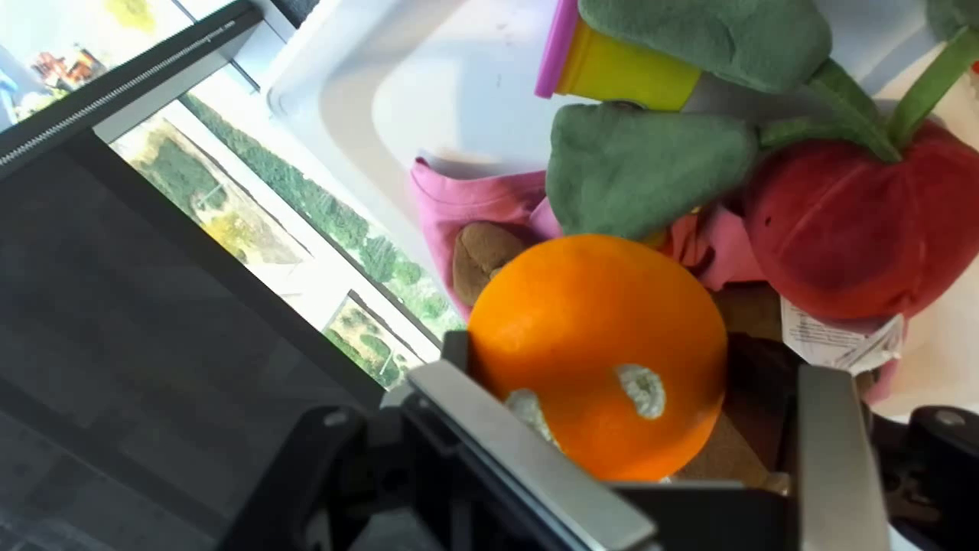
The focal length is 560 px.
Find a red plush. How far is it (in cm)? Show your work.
Location: (861, 223)
Edges: (855, 144), (883, 316)
Size in the image = sqrt((883 - 855)**2 + (316 - 144)**2) = 174 px
True size ~ 5.8 cm
Depth = focal length * true size / size in the image = 560 * 5.8 / 174 = 18.7 cm
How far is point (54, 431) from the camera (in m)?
0.810
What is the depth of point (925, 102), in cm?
17.9
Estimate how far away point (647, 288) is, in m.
0.146
